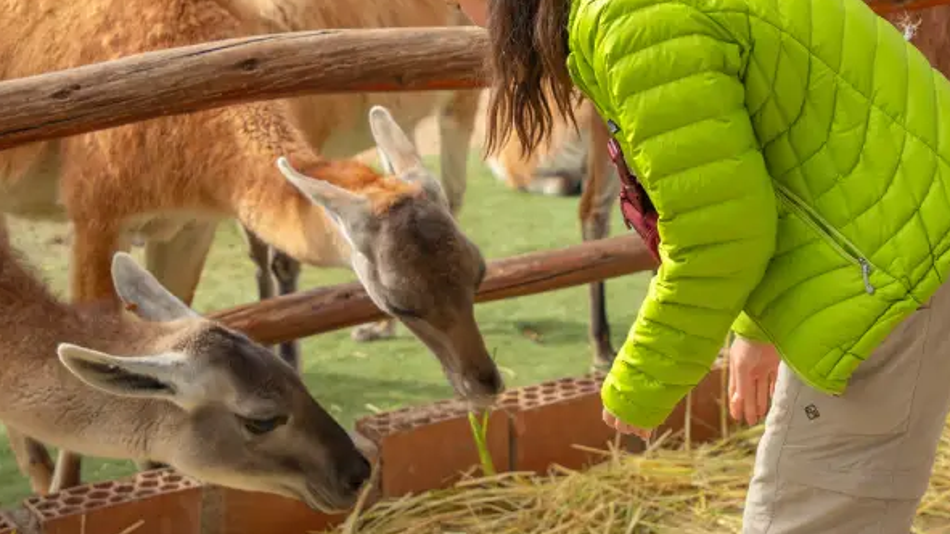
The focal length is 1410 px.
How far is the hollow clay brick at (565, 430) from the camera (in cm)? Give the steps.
Edge pixels: (509, 436), (615, 436)
Physical span: about 30.2 cm
Span in pixels = 615 - 509 = 106 px
Depth = focal length * physical span / span in pixels = 1410 * 30.2 / 106 = 401.7 cm
